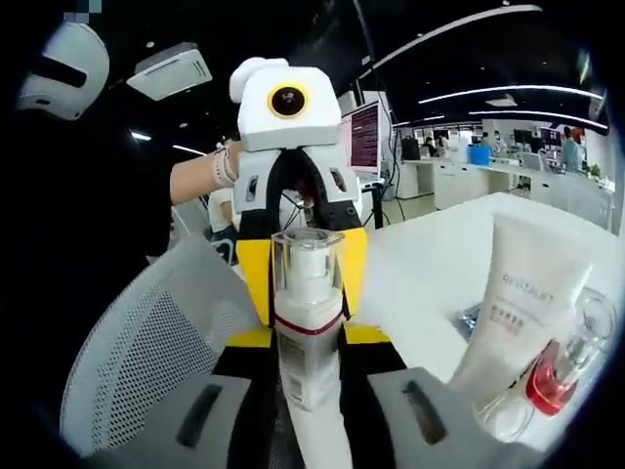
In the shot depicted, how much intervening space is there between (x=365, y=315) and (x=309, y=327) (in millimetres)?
219

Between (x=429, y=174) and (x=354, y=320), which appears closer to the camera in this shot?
(x=354, y=320)

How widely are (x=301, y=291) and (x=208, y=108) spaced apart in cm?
434.7

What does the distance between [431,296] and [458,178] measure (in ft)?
8.597

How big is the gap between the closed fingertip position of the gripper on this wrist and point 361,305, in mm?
191

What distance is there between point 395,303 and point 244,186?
269mm

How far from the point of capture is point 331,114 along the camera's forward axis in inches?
5.08

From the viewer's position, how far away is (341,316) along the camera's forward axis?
9.7cm

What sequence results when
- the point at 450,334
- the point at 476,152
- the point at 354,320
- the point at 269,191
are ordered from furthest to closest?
the point at 476,152
the point at 354,320
the point at 450,334
the point at 269,191

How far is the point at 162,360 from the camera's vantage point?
0.428 ft

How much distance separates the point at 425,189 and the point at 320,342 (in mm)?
3907

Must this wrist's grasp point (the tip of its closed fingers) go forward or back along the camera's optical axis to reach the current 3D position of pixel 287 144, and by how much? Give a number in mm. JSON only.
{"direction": "forward", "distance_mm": 19}

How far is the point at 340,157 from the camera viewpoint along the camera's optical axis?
14.8 centimetres

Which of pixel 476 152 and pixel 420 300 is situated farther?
pixel 476 152

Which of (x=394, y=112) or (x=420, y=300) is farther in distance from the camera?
(x=394, y=112)

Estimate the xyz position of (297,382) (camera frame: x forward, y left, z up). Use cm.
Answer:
(9.8, 0.8, -8.7)

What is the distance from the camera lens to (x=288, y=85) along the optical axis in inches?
4.19

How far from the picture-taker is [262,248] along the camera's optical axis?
106 mm

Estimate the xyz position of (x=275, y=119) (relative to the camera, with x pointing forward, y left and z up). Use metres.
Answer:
(0.127, 0.024, 0.080)

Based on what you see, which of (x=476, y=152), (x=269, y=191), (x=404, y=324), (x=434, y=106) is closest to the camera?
(x=269, y=191)

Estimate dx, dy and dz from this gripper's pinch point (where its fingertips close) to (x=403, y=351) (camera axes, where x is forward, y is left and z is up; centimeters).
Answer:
(7.1, -9.9, -8.4)

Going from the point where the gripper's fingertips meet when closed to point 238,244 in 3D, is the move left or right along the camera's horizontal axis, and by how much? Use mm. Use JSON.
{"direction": "left", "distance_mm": 51}

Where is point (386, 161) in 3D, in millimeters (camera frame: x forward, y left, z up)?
(3491, -1402, 1349)

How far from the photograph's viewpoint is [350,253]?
10.6 centimetres

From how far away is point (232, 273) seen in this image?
324 millimetres

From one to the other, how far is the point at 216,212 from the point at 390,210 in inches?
97.06

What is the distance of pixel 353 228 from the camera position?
0.371 ft
